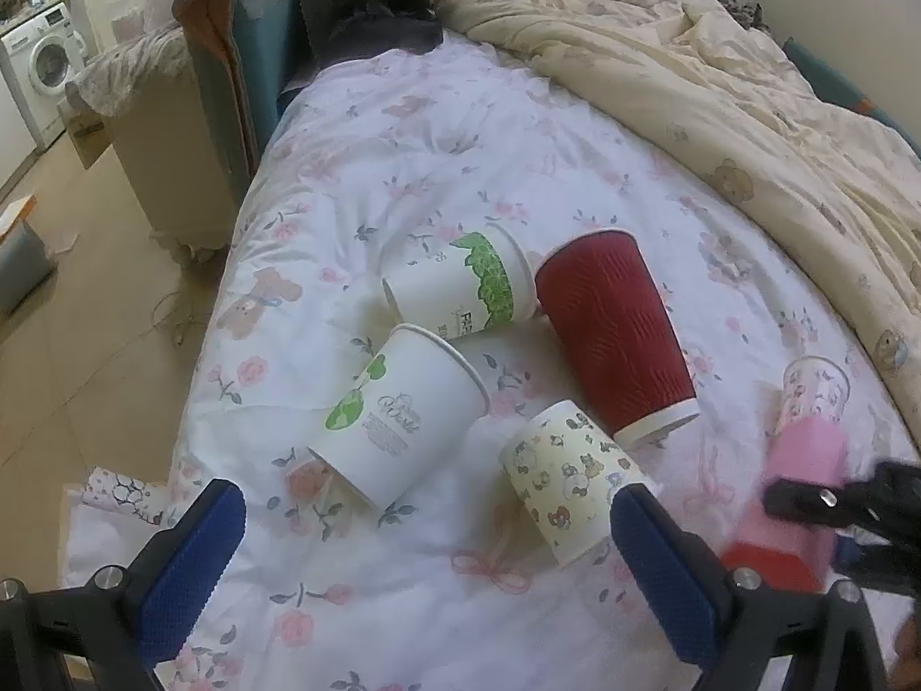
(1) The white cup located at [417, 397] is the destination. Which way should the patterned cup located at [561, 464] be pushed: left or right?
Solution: Left
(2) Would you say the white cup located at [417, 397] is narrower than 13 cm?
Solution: Yep
